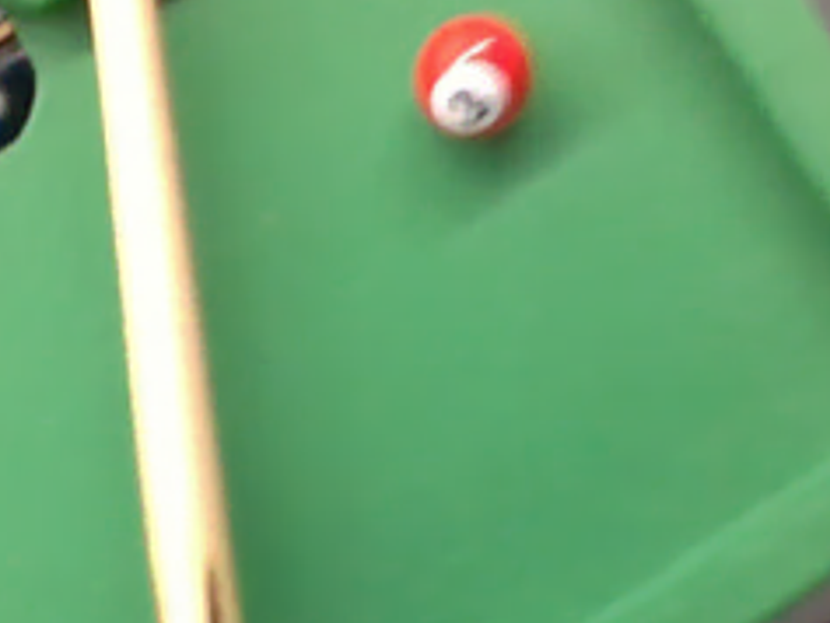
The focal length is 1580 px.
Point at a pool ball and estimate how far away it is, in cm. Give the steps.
Position in the image: (474, 61)
Opposite edges: (472, 15), (472, 138)
Size in pixels = 138 − 15 = 123 px
Actual size ≈ 2.5 cm
Depth = focal length × actual size ÷ size in pixels = 1580 × 2.5 ÷ 123 = 32.1 cm
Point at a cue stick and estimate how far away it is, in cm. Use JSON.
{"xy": [169, 397], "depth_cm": 31.5}
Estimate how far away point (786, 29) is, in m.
0.33
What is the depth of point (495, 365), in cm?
34.2
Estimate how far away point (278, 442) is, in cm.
34.0
